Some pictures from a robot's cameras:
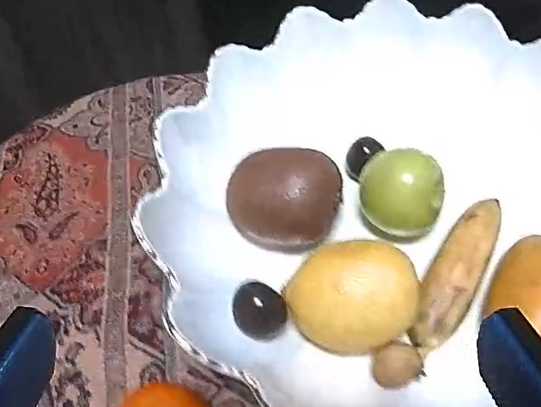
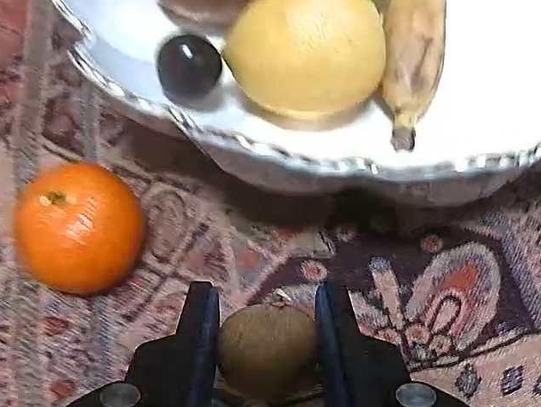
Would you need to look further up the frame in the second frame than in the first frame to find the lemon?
yes

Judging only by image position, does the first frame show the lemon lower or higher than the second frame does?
lower

